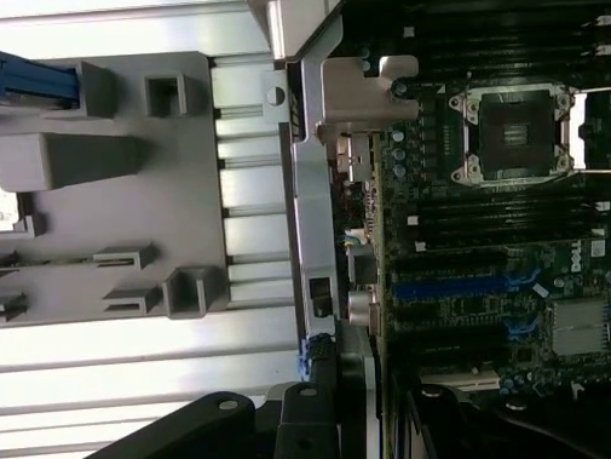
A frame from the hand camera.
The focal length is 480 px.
From the viewpoint of this photo, the motherboard near 517,235 is 366mm away.
The distance from the motherboard near 517,235 to the surface at 306,23 is 249mm.
The surface at 306,23 sits 207mm from the camera.
The additional distance from the camera to the surface at 19,405, beyond the surface at 379,23, is 87mm.
The camera depth at the surface at 461,257 is 370mm.
The camera depth at the surface at 600,311 is 376mm.
In this image, the depth of the surface at 359,34 is roughly 344mm.
The surface at 3,303 sits 383mm from the camera.
